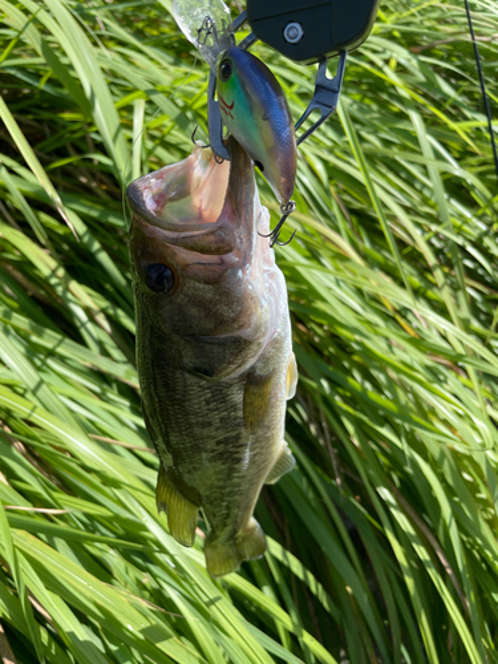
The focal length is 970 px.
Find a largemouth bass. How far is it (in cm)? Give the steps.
Position in the image: (211, 349)
Edges: (195, 150), (227, 573)
Span in pixels = √((227 - 195)² + (573 - 150)²) = 424 px
True span ≈ 21.3 cm
Depth = focal length · true span / span in pixels = 970 · 21.3 / 424 = 48.7 cm
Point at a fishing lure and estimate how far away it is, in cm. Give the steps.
Position in the image: (258, 118)
Edges: (230, 48), (291, 202)
Span in pixels = √((291 - 230)² + (202 - 48)²) = 166 px
True span ≈ 6.3 cm
Depth = focal length · true span / span in pixels = 970 · 6.3 / 166 = 36.8 cm
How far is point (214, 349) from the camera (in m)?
0.49
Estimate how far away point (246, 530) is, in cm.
59.7
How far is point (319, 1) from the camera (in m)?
0.39
